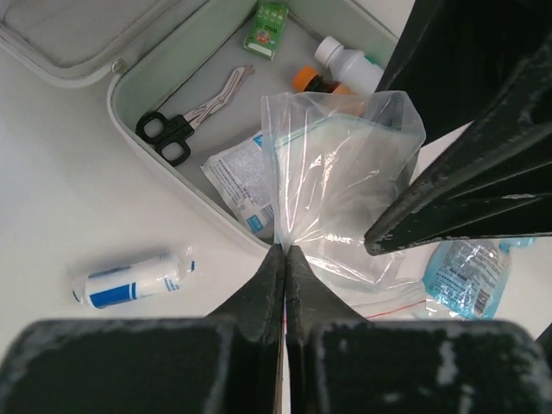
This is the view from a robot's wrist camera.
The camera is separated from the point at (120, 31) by 32.1 cm.
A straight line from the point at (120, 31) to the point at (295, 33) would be 20.2 cm long.
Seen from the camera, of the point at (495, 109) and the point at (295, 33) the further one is the point at (295, 33).
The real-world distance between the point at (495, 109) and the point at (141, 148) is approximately 28.3 cm.
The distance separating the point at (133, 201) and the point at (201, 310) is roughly 13.1 cm.
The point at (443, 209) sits 13.2 cm from the camera.
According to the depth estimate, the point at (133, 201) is 38.7 cm from the camera.
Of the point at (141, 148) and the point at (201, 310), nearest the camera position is the point at (141, 148).
